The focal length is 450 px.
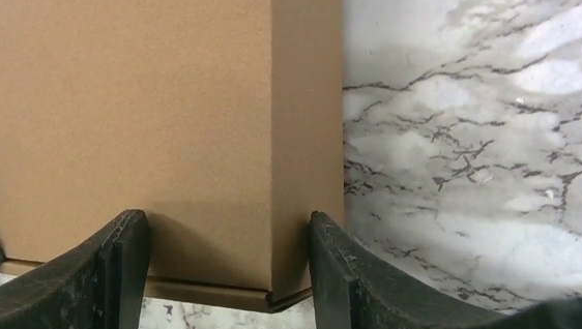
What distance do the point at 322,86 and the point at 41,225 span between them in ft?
0.39

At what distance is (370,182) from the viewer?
0.20 metres

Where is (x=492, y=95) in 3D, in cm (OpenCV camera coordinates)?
(7.6, -2.6, 18.0)

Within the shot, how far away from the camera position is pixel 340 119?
17.3 centimetres

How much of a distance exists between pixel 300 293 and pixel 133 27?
0.345ft

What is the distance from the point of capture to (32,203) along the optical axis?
0.17 meters

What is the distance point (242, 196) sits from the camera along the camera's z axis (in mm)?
130

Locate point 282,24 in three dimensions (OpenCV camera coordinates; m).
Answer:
(-0.003, -0.043, 0.137)

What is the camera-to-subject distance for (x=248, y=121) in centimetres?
13.1

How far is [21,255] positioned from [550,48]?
218 mm

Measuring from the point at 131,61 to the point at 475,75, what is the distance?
0.13m

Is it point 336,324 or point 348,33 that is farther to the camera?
point 348,33

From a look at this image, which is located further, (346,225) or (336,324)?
(346,225)

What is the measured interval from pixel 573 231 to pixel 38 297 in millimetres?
168

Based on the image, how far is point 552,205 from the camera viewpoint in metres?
0.17

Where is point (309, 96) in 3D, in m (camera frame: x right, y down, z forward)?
(0.006, -0.022, 0.150)

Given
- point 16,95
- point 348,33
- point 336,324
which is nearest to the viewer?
point 336,324

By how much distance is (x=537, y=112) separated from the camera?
172 mm

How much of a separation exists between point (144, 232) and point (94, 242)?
1.02 inches

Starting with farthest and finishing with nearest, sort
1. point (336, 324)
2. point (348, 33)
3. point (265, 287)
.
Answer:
point (348, 33), point (265, 287), point (336, 324)

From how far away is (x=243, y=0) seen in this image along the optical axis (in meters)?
0.13

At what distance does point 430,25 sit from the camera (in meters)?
0.19

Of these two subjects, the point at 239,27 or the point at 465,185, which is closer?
the point at 239,27
